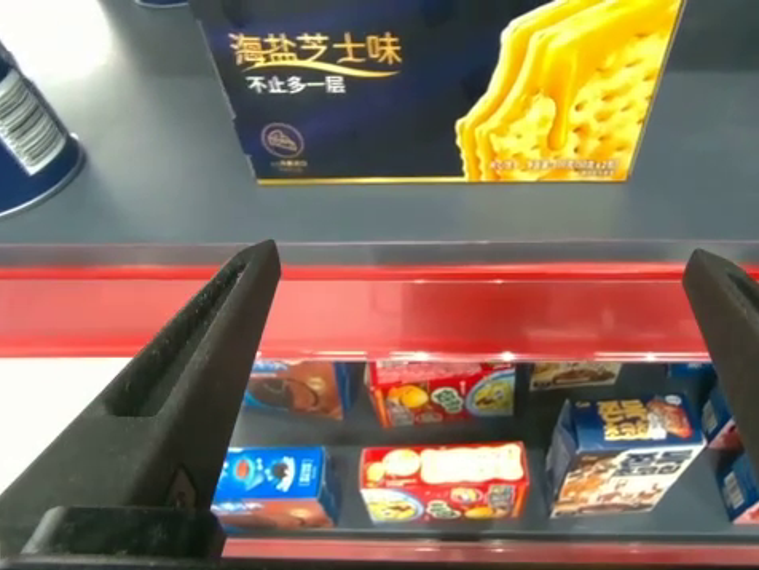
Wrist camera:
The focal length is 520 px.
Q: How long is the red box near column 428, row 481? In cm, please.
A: ~14.7 centimetres
